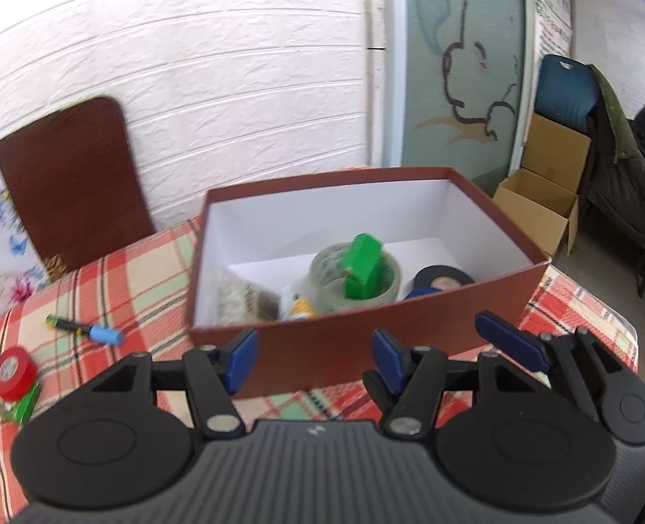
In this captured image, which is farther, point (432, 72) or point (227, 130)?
point (432, 72)

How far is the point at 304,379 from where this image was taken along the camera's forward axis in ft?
0.754

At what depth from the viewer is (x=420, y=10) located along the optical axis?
1.723 ft

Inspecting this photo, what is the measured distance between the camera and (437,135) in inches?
31.05

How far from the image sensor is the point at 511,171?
1228mm

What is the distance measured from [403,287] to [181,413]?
26.5 centimetres

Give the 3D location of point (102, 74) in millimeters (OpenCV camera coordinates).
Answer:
(-311, -268, 294)

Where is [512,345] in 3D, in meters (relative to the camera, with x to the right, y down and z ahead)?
(0.106, 0.046, 0.144)

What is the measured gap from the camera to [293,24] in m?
0.427

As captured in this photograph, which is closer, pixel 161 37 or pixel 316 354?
pixel 316 354

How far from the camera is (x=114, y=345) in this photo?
0.275 meters

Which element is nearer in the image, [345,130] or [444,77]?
[345,130]

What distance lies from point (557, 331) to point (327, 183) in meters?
0.310

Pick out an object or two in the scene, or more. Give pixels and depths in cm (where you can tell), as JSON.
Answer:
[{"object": "green block", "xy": [363, 264], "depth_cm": 27.2}, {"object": "clear tape roll", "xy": [334, 267]}, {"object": "blue tape roll", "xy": [421, 292]}, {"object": "red tape roll", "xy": [13, 369]}, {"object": "blue cap", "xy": [106, 335], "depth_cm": 26.9}, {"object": "brown box", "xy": [363, 342], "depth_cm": 20.5}]

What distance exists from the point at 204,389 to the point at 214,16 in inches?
20.35

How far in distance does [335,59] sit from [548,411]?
634 millimetres

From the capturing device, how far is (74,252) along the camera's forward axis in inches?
14.51

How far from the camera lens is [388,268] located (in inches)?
11.88
